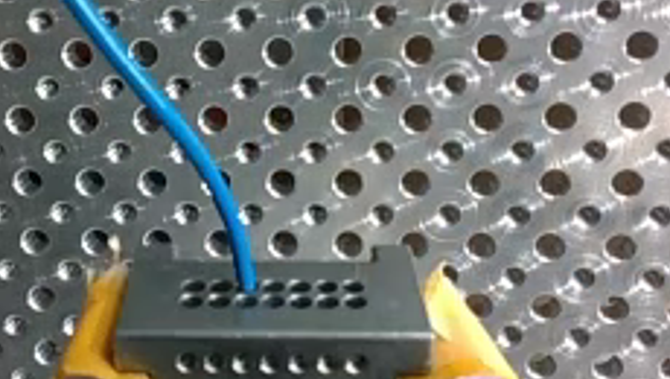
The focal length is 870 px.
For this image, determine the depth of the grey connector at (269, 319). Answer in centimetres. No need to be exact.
Around 12 cm.
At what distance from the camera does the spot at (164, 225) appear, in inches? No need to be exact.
Around 11 in.
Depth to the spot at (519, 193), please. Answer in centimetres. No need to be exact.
Around 27 cm.
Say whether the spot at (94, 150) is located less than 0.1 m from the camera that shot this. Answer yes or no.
No.
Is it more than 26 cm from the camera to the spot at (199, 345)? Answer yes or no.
No.
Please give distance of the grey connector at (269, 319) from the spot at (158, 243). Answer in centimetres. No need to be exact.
Around 17 cm.
